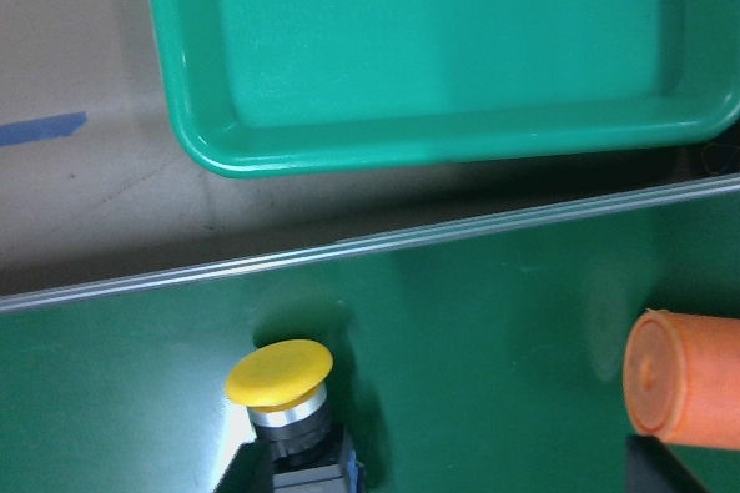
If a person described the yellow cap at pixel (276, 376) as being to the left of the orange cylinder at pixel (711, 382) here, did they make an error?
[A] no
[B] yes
[A]

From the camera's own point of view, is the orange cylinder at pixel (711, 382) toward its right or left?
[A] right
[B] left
[A]

